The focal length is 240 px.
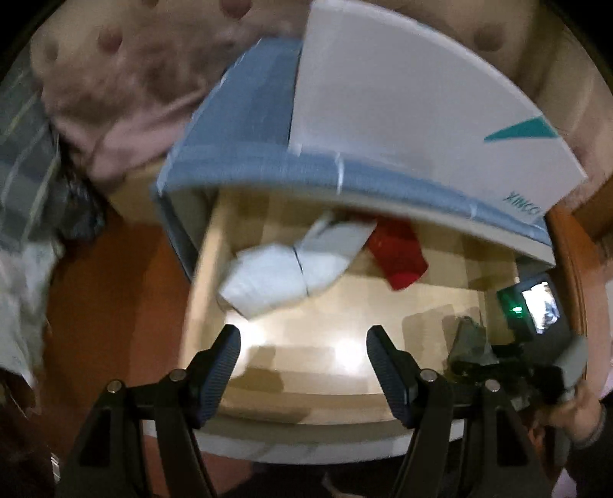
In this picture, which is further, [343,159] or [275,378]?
[275,378]

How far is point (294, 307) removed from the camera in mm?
272

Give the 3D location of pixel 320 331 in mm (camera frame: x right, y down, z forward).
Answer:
(21, 80, 267)

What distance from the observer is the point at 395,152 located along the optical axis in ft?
0.517

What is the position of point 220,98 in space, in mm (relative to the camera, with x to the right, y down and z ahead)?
(-84, -169, 187)

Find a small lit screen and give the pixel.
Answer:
(540, 306)

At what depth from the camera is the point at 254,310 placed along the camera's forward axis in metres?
0.222

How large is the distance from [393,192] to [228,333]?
146 millimetres

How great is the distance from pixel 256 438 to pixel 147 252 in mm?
668

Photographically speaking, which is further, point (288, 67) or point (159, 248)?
point (159, 248)

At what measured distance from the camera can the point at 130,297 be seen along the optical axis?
1.788ft

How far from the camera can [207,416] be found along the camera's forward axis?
0.212 ft

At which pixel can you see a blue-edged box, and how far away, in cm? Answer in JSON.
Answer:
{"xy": [252, 168], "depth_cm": 14.9}

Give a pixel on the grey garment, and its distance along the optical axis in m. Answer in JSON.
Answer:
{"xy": [471, 340], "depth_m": 0.248}

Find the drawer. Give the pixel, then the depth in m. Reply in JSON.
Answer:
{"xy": [199, 276], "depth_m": 0.192}

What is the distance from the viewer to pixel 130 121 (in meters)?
0.402

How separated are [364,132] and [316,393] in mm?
262

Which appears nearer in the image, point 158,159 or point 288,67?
point 288,67

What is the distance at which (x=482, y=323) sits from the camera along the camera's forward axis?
0.293m

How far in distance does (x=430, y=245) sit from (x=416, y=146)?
0.225 metres

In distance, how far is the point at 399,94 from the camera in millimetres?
111
